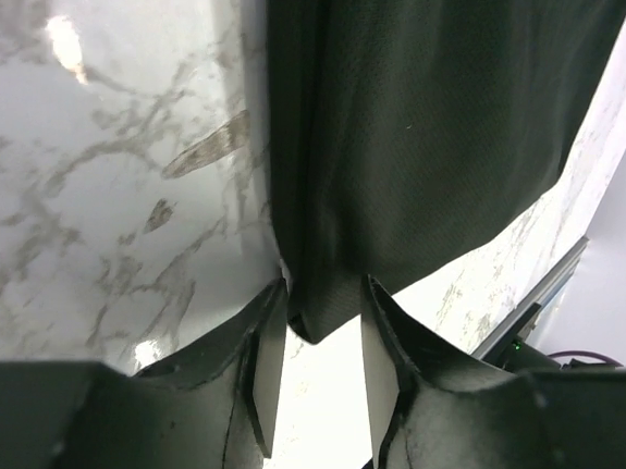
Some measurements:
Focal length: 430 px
Input: The spot at pixel (601, 235) is how far from the camera?
[1] 1.23 m
[2] 0.68 m
Output: [2]
Input: What's the camera depth reading for the spot at pixel (477, 318)?
[1] 0.23 m
[2] 0.39 m
[3] 0.13 m
[4] 0.66 m
Output: [2]
Input: Tell me the distance from the viewpoint to the spot at pixel (359, 182).
[1] 0.51 m
[2] 0.97 m
[3] 0.26 m
[4] 0.14 m
Output: [4]
Input: How much is the distance from the spot at pixel (313, 360) to the spot at pixel (611, 299)?
[1] 0.73 m
[2] 0.38 m
Output: [1]
Input: How far into the scene is the spot at pixel (52, 278), counting from the camera?
[1] 0.09 m
[2] 0.14 m
Output: [1]
Input: Which of these two is further from the camera: the spot at pixel (313, 360), the spot at pixel (611, 299)?
[1] the spot at pixel (611, 299)
[2] the spot at pixel (313, 360)
Output: [1]
Input: Looking at this photo, what's the depth of the spot at pixel (279, 87)?
[1] 0.11 m
[2] 0.08 m
Output: [1]
